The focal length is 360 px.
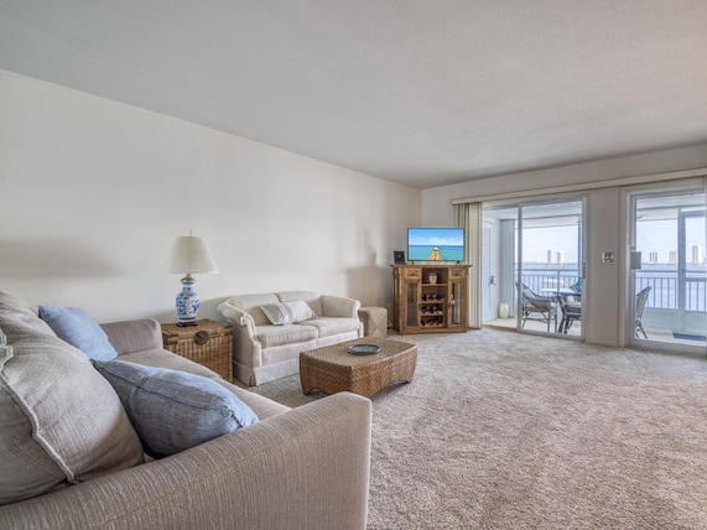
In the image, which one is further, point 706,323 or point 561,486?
point 706,323

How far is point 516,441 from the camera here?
2125mm

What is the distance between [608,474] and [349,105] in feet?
10.1

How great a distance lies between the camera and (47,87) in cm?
286

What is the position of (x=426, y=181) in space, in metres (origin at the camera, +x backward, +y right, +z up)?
(-5.94, 1.23, 1.40)

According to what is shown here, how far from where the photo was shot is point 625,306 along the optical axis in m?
4.43

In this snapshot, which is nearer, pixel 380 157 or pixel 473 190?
pixel 380 157

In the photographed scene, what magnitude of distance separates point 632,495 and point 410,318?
4083mm

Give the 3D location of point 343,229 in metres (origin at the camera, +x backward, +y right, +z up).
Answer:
(-5.21, -0.14, 0.51)

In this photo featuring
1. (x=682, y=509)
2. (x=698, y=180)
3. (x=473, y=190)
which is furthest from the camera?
(x=473, y=190)

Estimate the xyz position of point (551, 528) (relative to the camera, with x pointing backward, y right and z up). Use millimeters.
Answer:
(-1443, 817, -1083)

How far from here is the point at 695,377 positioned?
10.7 ft

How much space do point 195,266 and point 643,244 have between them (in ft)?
17.1

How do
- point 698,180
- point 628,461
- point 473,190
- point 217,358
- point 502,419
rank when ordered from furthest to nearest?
point 473,190 > point 698,180 > point 217,358 > point 502,419 > point 628,461

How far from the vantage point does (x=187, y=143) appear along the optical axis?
11.8ft

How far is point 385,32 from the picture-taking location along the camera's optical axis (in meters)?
2.11

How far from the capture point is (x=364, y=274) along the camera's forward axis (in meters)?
5.57

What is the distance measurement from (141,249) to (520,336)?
487 cm

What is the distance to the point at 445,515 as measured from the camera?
5.02 ft

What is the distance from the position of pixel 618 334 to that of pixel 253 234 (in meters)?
4.73

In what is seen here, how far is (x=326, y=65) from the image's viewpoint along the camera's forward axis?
8.07 feet

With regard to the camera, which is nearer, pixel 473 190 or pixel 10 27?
pixel 10 27

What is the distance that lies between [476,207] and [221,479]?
575 centimetres
